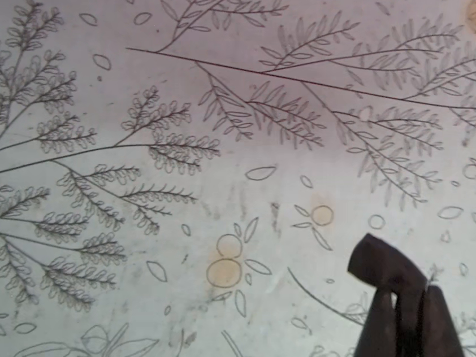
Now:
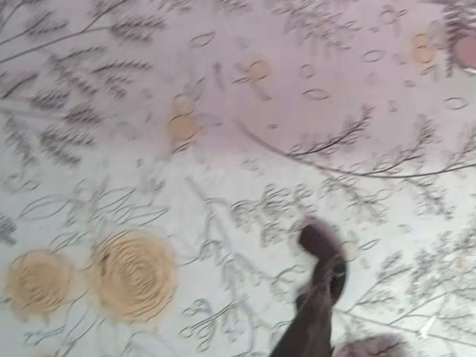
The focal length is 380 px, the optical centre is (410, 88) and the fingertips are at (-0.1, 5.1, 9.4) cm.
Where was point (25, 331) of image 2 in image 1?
out of view
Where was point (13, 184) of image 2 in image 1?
[1, 326]
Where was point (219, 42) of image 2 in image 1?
[280, 178]
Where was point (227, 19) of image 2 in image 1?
[293, 152]
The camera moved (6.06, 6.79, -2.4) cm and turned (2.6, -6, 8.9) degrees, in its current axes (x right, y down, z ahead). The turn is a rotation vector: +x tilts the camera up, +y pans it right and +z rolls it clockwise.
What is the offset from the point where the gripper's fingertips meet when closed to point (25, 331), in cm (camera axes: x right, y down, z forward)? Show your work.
Match in image 1: out of view, so can't triangulate
Depth by eye ≈ 16.9 cm
Right of the camera ≈ -17.2 cm
Down from the camera ≈ 10.1 cm
From the fingertips = (right, down, depth) - fingertips = (-17.2, 10.1, 16.9) - (-0.1, 5.1, 9.4) = (-17.1, 5.0, 7.5) cm
Between the fingers? no
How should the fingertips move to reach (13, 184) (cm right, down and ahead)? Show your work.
Match in image 1: (1, 326)
Lens distortion: small
With the camera's turn undone = (1, 326) rotated by (-2.6, 6, -8.9) degrees = (106, 381)
Disparity in y = 381 - 184 = 197 px
Pixels from centre = 381 - 88 = 293 px
Depth = (focal length * move down - pixels from centre * move ahead) / disparity = (380 * 6.79 - 293 * (-2.4)) / 197 = (2580.2 - (-703.2)) / 197 = 3283.4 / 197 = 16.7 cm
Right of the camera ≈ -17.5 cm
Down from the camera ≈ 3.9 cm
From the fingertips = (right, down, depth) - fingertips = (-17.5, 3.9, 16.7) - (-0.1, 5.1, 9.4) = (-17.4, -1.2, 7.3) cm
Between the fingers? no
